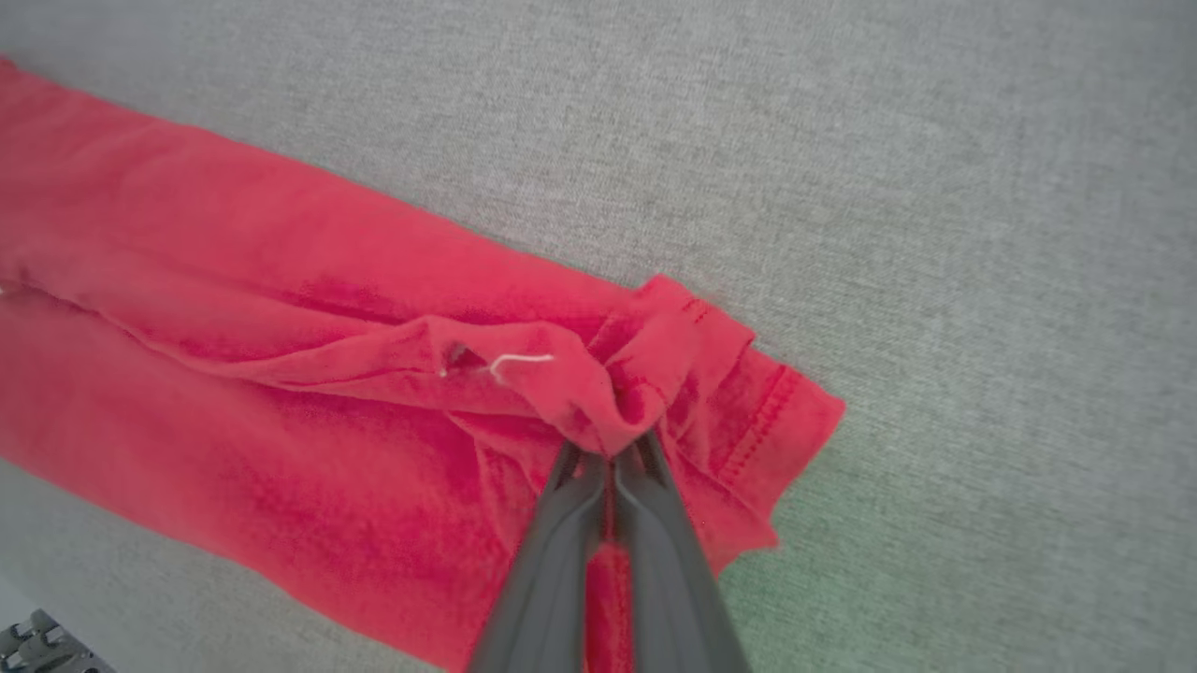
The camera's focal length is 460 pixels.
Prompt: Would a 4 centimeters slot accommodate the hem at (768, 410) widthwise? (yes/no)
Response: Yes.

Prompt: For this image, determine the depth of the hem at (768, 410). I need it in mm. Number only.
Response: 113

